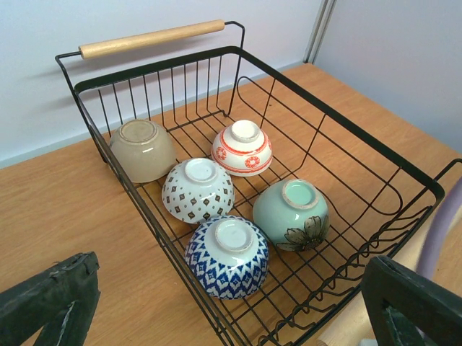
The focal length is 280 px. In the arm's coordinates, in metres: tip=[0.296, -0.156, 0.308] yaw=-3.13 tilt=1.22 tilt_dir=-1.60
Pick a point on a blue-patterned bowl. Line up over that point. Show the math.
Blue-patterned bowl: pixel (227, 250)
Where the gripper would land: below the image
Gap right in the image ≈ 0.017 m
Gap up in the image ≈ 0.123 m
Image right, in the arm's axes = (cos(yaw), sin(yaw)) = (cos(-3.13), sin(-3.13)) = (-1.000, -0.012)
Image up, in the arm's axes = (-sin(yaw), cos(yaw)) = (0.012, -1.000)
Move = gap right × image right + gap up × image up = 0.017 × (-1.000, -0.012) + 0.123 × (0.012, -1.000) = (-0.016, -0.123) m
Goal = tip + move = (0.296, -0.156) + (-0.016, -0.123) = (0.280, -0.279) m
Distance to move = √((-0.016)² + (-0.123)²) = 0.124 m
Lined up to begin with (within 0.02 m)? 0.124 ≥ 0.02, so no
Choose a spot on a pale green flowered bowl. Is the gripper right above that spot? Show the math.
Pale green flowered bowl: pixel (291, 213)
Where the gripper would land: below the image
Gap right in the image ≈ 0.106 m
Gap up in the image ≈ 0.189 m
Image right, in the arm's axes = (cos(yaw), sin(yaw)) = (cos(-3.13), sin(-3.13)) = (-1.000, -0.012)
Image up, in the arm's axes = (-sin(yaw), cos(yaw)) = (0.012, -1.000)
Move = gap right × image right + gap up × image up = 0.106 × (-1.000, -0.012) + 0.189 × (0.012, -1.000) = (-0.104, -0.190) m
Goal = tip + move = (0.296, -0.156) + (-0.104, -0.190) = (0.192, -0.346) m
Distance to move = √((-0.104)² + (-0.190)²) = 0.217 m
Lined up (within 0.02 m)? 0.217 ≥ 0.02, so no
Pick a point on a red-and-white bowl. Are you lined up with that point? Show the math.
Red-and-white bowl: pixel (241, 148)
Where the gripper would land: below the image
Gap right in the image ≈ 0.039 m
Gap up in the image ≈ 0.318 m
Image right, in the arm's axes = (cos(yaw), sin(yaw)) = (cos(-3.13), sin(-3.13)) = (-1.000, -0.012)
Image up, in the arm's axes = (-sin(yaw), cos(yaw)) = (0.012, -1.000)
Move = gap right × image right + gap up × image up = 0.039 × (-1.000, -0.012) + 0.318 × (0.012, -1.000) = (-0.035, -0.318) m
Goal = tip + move = (0.296, -0.156) + (-0.035, -0.318) = (0.261, -0.474) m
Distance to move = √((-0.035)² + (-0.318)²) = 0.320 m
Lined up (within 0.02 m)? 0.320 ≥ 0.02, so no
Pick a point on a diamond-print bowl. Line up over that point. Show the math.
Diamond-print bowl: pixel (198, 190)
Where the gripper would land: below the image
Gap right in the image ≈ -0.025 m
Gap up in the image ≈ 0.217 m
Image right, in the arm's axes = (cos(yaw), sin(yaw)) = (cos(-3.13), sin(-3.13)) = (-1.000, -0.012)
Image up, in the arm's axes = (-sin(yaw), cos(yaw)) = (0.012, -1.000)
Move = gap right × image right + gap up × image up = -0.025 × (-1.000, -0.012) + 0.217 × (0.012, -1.000) = (0.028, -0.217) m
Goal = tip + move = (0.296, -0.156) + (0.028, -0.217) = (0.324, -0.373) m
Distance to move = √(0.028² + (-0.217)²) = 0.219 m
Lined up to begin with (within 0.02 m)? 0.219 ≥ 0.02, so no
